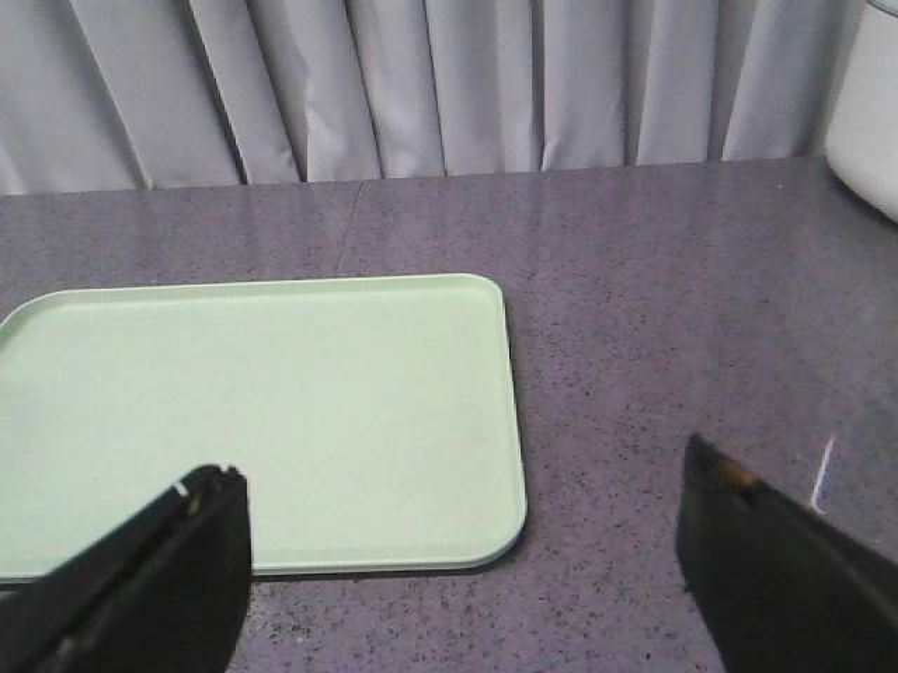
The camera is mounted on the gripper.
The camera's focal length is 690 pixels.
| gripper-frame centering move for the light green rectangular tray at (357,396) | left: 61 millimeters, down: 130 millimeters |
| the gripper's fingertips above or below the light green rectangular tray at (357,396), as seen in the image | below |
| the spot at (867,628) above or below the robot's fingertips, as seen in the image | below |
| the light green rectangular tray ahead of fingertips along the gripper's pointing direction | 298 millimeters |
